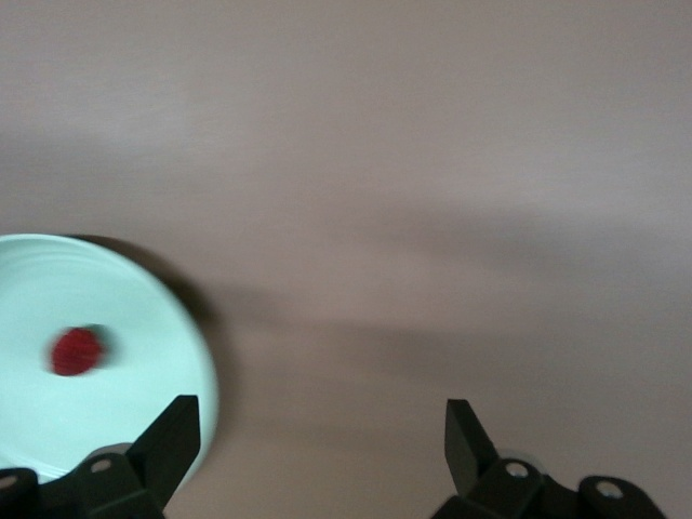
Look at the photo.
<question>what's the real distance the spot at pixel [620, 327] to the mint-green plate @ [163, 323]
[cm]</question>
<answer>It's about 30.7 centimetres.</answer>
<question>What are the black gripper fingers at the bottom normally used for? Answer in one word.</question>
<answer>Grasping</answer>
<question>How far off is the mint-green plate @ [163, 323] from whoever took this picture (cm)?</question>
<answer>It's roughly 27.0 centimetres from the lens.</answer>
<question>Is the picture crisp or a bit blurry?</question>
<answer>A bit blurry</answer>
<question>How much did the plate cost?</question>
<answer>Can't tell from the photo</answer>
